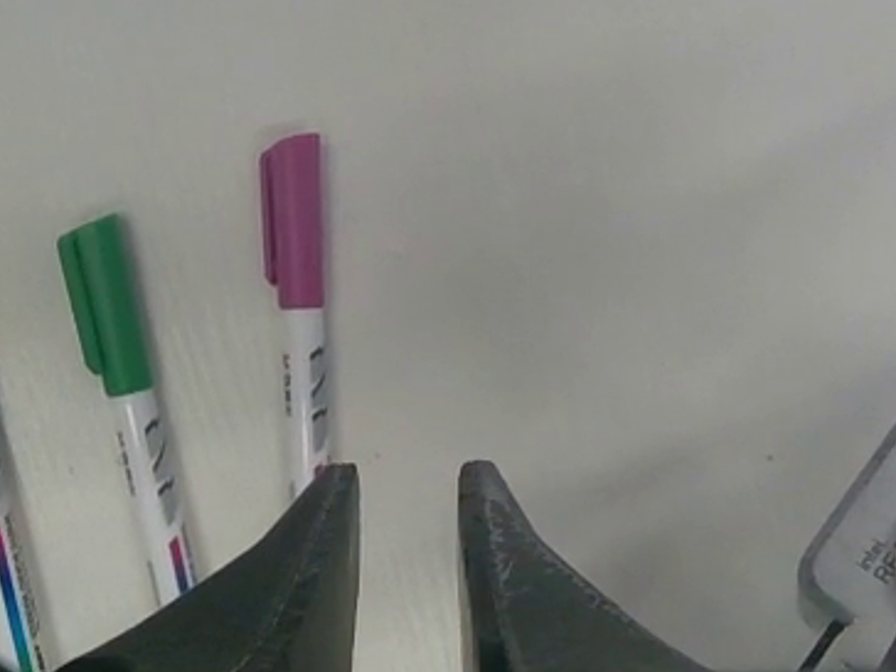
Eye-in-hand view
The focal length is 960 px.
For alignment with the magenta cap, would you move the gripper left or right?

Left.

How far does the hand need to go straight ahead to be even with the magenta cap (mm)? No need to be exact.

~98 mm.

